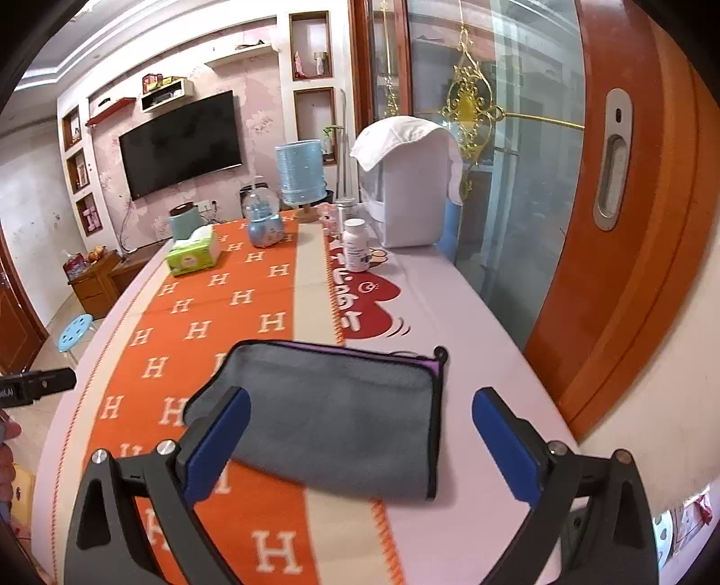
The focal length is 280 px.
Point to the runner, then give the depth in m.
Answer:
(198, 324), 0.456 m

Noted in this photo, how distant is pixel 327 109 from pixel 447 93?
1664 millimetres

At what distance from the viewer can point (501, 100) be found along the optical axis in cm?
31.4

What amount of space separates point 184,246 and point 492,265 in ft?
2.436

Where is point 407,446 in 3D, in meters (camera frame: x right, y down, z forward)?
(0.049, 0.143, 0.259)

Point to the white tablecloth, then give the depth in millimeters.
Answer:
[455, 311], 456 millimeters

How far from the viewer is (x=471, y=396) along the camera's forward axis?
0.321 metres

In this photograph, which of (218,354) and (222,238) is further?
(222,238)

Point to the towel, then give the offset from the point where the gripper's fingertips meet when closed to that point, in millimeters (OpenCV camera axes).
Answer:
[333,419], offset (-33, 90, 170)

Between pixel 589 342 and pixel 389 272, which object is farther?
pixel 389 272

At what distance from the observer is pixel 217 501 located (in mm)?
215

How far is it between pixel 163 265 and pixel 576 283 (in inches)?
38.42

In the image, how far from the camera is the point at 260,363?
1.196 feet

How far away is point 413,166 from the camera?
1.650ft

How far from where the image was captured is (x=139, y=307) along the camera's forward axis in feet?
1.688

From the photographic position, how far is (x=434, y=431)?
0.271 metres

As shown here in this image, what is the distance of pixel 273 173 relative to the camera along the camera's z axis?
1.923 metres

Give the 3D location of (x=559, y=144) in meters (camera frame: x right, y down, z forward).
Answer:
(0.263, -0.219, 0.245)

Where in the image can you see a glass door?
(531, 180)

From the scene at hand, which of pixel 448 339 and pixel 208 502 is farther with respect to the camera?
pixel 448 339

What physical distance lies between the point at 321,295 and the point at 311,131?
1863mm
